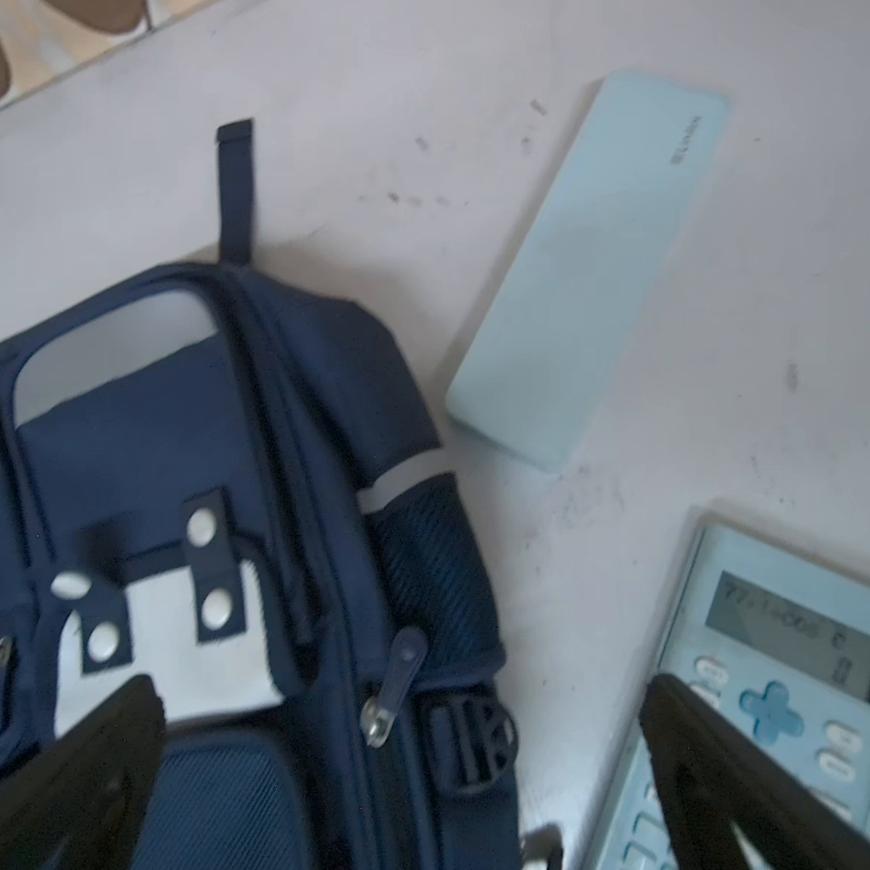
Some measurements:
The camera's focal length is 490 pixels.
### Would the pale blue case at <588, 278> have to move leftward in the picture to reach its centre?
yes

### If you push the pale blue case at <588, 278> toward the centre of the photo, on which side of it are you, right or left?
right

